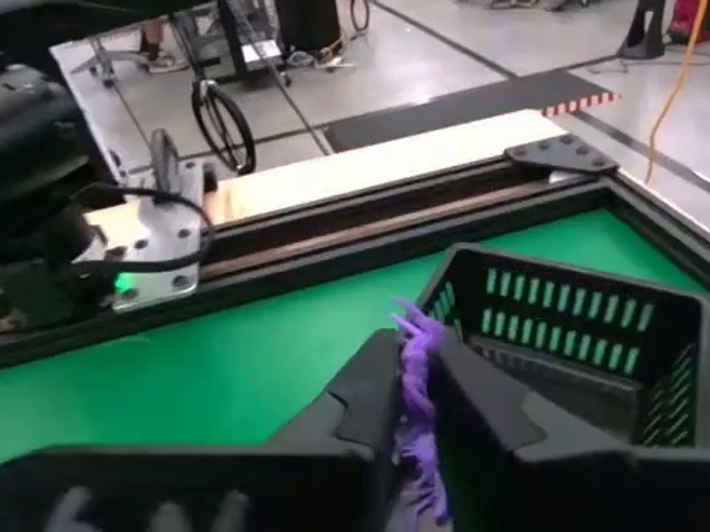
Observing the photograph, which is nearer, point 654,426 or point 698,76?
point 654,426

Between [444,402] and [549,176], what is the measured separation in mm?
320

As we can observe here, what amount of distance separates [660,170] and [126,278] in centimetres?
229.9

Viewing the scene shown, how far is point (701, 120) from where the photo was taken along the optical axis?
231.1cm

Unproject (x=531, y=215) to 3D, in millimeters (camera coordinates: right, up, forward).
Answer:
(124, 36, 334)

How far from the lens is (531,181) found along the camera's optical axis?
14.43 inches

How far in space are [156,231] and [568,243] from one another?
0.926 feet

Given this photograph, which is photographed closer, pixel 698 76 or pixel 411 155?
pixel 411 155

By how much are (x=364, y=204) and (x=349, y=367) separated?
0.279m

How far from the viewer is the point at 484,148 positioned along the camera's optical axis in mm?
416

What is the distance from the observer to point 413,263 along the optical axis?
1.074ft

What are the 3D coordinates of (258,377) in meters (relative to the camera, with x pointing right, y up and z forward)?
(-0.054, -0.062, 0.269)

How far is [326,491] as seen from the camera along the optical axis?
0.117 feet

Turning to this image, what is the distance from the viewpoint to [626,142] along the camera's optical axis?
88.63 inches

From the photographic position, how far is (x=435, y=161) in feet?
1.347

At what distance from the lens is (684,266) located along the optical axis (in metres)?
0.283

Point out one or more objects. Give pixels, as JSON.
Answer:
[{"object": "purple decoration", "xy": [417, 353]}]

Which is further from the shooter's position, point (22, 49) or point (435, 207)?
point (22, 49)
